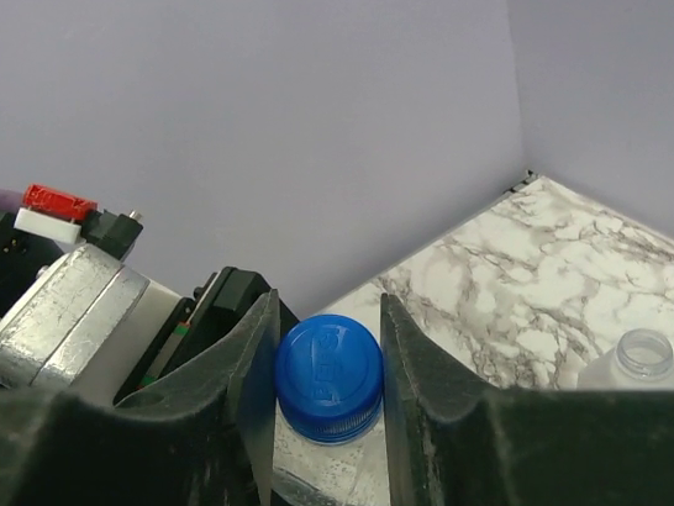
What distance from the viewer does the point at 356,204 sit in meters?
0.78

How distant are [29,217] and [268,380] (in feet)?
0.36

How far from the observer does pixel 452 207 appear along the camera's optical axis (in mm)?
875

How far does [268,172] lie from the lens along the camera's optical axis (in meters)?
0.69

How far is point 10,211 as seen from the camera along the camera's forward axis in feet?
0.65

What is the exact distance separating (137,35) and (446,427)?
60.6cm

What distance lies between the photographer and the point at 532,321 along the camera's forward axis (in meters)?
0.66

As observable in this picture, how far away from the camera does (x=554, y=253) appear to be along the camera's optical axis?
0.73 meters

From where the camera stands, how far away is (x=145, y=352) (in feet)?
0.61

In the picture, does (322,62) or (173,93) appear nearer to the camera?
(173,93)

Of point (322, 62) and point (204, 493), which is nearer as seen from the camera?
point (204, 493)

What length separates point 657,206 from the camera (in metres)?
0.68

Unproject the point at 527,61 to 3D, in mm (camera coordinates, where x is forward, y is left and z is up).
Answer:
(749, -304, 306)

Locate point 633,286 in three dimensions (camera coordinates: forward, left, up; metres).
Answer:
(0.646, -0.408, -0.047)

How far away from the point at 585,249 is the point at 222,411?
75.7cm

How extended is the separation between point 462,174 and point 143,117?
525 millimetres

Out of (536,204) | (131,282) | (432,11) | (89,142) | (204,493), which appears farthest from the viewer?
(536,204)

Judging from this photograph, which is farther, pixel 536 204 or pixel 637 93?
pixel 536 204

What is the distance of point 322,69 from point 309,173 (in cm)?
14.8

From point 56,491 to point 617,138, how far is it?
79.1 cm

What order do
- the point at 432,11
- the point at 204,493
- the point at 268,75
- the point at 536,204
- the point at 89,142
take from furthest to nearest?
the point at 536,204, the point at 432,11, the point at 268,75, the point at 89,142, the point at 204,493

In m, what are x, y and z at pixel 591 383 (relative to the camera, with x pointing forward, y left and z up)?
(0.399, -0.215, -0.110)

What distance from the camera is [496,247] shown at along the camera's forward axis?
2.563ft
